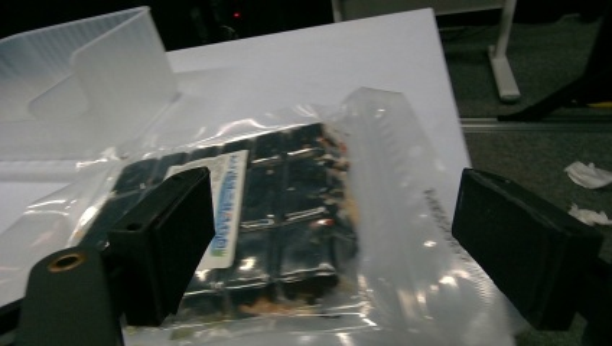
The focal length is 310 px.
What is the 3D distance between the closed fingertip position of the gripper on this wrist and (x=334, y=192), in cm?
5.9

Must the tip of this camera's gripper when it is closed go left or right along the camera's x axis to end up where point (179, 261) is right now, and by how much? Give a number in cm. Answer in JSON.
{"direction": "left", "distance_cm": 4.0}

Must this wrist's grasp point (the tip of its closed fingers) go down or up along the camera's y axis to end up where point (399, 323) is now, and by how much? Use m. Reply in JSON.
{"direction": "down", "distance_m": 0.056}

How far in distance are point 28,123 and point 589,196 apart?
1.200 metres

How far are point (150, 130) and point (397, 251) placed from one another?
0.875 ft

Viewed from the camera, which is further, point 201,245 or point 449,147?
point 449,147

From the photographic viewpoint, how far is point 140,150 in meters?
0.287

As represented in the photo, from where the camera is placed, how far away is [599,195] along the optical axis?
0.864 metres

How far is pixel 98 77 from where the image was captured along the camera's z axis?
0.848ft

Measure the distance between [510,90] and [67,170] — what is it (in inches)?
56.67

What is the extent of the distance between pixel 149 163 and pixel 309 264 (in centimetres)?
16.7

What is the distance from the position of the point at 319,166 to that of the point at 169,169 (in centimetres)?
11.5

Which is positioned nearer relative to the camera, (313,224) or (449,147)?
(313,224)

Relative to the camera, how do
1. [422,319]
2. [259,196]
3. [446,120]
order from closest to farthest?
[422,319] → [259,196] → [446,120]

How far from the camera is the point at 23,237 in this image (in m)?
0.236

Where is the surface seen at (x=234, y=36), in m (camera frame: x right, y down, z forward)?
(-0.431, -0.844, 1.917)

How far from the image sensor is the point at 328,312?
0.460ft

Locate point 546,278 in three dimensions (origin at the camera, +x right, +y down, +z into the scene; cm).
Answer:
(5.2, 2.3, 6.7)

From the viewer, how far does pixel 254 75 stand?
35.7 centimetres

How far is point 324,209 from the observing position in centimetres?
16.1

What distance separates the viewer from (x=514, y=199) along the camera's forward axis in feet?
0.250

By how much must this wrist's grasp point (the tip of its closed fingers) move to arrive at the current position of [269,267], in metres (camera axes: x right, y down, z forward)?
(-0.025, 0.035, 0.032)

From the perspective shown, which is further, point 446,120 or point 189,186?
point 446,120

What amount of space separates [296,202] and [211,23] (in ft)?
6.406

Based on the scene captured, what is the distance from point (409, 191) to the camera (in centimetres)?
18.8

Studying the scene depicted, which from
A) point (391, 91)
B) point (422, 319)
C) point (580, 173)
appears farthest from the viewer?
point (580, 173)

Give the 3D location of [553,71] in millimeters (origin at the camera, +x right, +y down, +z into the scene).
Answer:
(1068, -441, 1333)
